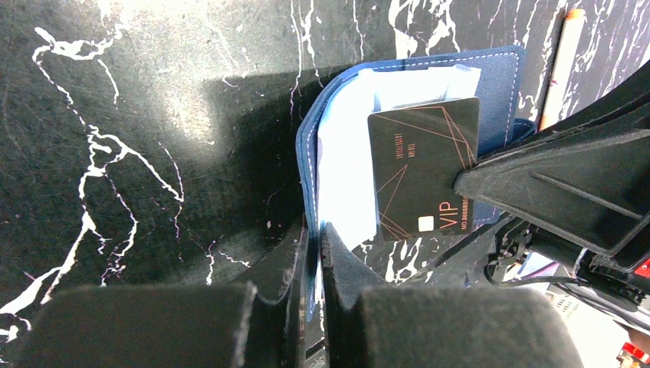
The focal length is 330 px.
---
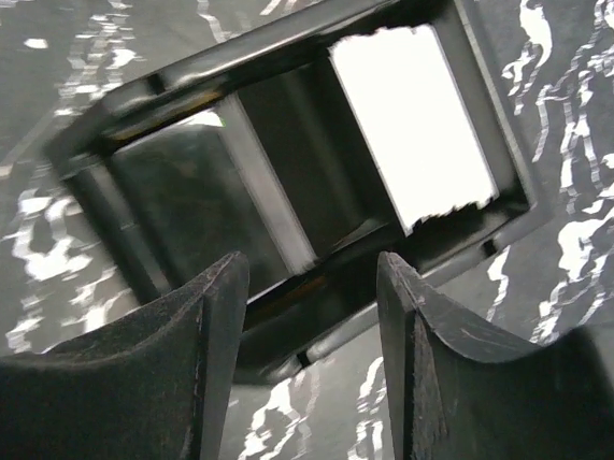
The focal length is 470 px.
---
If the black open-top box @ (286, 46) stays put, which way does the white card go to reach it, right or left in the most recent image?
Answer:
Left
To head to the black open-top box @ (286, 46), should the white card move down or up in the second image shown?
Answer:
Up
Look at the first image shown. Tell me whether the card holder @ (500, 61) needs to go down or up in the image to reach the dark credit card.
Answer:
Down
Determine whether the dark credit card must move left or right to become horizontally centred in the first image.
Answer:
Left
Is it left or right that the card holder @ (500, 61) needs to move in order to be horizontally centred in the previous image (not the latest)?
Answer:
Left
